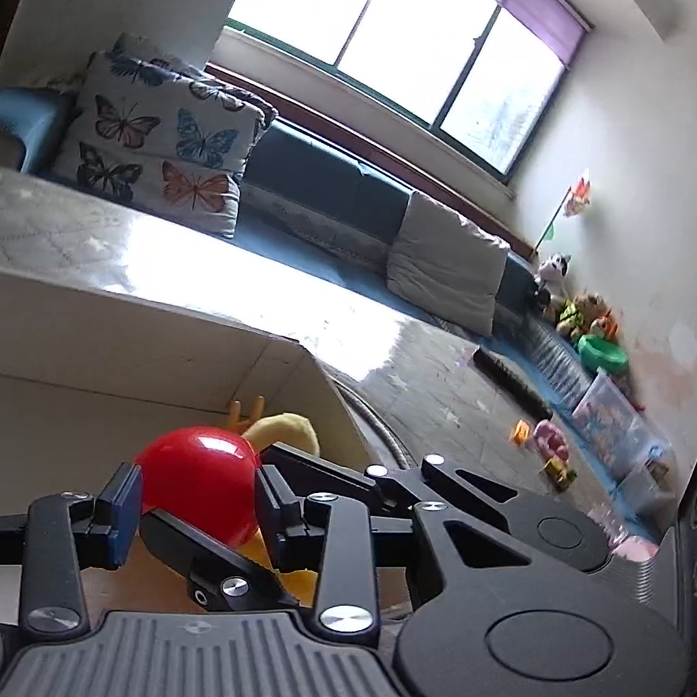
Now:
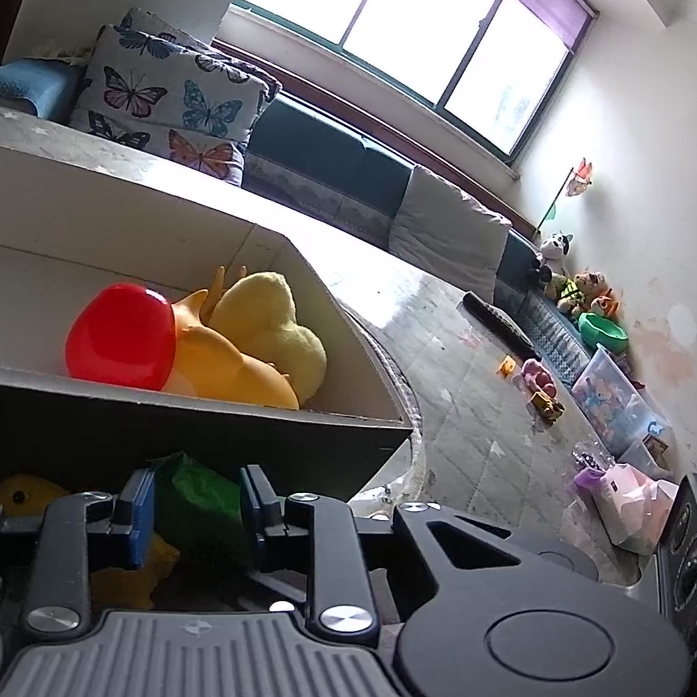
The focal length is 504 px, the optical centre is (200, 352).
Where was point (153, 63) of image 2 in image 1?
[146, 91]
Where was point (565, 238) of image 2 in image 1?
[564, 258]
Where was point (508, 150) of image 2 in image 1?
[504, 169]
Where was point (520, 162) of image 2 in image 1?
[516, 181]
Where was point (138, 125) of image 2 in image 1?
[130, 156]
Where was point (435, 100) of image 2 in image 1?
[430, 120]
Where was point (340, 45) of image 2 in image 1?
[335, 66]
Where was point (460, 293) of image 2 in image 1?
[471, 347]
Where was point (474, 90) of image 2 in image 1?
[470, 108]
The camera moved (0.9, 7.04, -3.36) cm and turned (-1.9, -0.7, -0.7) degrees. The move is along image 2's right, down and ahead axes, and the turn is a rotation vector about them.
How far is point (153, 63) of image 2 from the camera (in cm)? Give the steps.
Match in image 1: (146, 91)
Lens distortion: too large to triangulate
Depth by eye ~ 143.8 cm
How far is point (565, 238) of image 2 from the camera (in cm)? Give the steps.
Match in image 1: (564, 258)
Lens distortion: too large to triangulate
Depth by eye ~ 207.0 cm
